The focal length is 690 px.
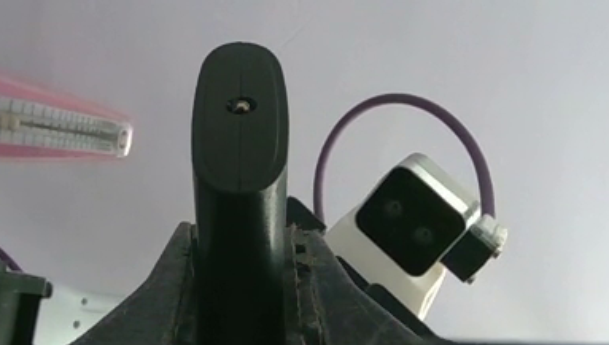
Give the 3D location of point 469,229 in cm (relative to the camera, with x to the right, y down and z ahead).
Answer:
(7.2, 2.5, 30.8)

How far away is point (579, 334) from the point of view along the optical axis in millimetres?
954

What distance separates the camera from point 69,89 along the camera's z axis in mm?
743

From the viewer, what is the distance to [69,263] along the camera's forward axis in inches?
31.19

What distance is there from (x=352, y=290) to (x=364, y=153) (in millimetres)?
736

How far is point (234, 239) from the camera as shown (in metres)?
0.10

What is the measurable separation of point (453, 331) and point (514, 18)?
0.41 metres

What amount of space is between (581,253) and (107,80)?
0.64 m

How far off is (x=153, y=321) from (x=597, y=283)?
0.95 meters

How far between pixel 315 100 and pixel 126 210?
255 millimetres

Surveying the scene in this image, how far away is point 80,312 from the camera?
803mm

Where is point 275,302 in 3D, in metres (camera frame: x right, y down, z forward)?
(-0.005, 0.020, 0.108)

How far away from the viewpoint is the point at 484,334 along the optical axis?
92.5 cm

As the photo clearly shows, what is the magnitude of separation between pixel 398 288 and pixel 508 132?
1.942 feet

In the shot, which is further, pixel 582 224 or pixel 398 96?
pixel 582 224

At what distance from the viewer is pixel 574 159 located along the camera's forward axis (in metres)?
0.89

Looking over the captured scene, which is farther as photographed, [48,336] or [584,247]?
[584,247]

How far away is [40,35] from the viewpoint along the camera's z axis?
725mm

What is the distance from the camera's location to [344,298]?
3.88 inches

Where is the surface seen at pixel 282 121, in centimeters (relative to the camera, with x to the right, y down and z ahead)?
(-0.4, -0.8, 10.4)
